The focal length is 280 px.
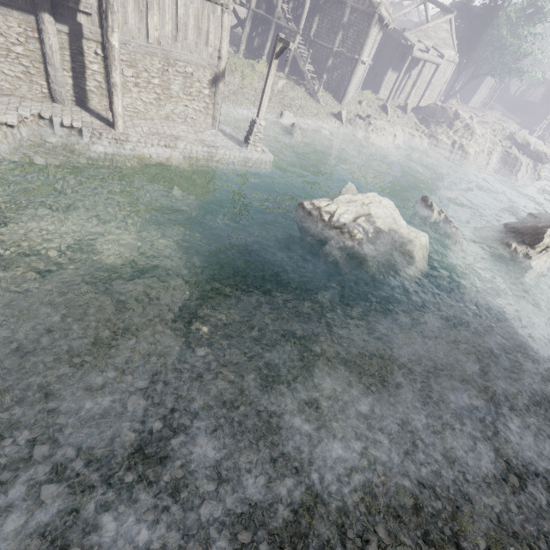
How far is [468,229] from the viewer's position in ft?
57.9

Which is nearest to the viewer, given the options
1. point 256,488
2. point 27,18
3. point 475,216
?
point 256,488

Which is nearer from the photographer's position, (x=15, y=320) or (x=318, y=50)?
(x=15, y=320)

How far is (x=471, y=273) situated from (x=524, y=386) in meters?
7.17

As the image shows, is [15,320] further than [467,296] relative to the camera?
No

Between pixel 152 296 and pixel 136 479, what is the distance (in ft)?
14.6

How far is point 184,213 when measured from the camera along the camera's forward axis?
11.2 m

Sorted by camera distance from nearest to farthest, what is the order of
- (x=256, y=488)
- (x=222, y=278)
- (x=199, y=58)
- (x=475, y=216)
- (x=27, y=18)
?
(x=256, y=488) < (x=222, y=278) < (x=27, y=18) < (x=199, y=58) < (x=475, y=216)

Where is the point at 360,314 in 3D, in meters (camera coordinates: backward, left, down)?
(-9.77, -3.04, 1.39)

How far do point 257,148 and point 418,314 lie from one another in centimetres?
1173

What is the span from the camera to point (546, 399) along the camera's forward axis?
28.2 ft

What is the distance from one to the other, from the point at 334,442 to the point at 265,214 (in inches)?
377

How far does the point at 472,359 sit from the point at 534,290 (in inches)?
380

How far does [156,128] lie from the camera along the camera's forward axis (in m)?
13.4

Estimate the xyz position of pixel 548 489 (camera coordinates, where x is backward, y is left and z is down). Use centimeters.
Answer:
(-623, -620, 485)

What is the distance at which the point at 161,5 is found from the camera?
1137 centimetres

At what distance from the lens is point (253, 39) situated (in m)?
28.5

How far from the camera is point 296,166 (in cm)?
1727

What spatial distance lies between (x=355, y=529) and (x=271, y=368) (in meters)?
3.48

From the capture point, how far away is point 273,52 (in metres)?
12.7

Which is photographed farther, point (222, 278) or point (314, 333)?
point (222, 278)

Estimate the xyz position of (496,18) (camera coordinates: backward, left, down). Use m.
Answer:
(-31.91, -25.67, -29.76)

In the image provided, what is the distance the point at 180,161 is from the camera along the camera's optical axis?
43.8 ft
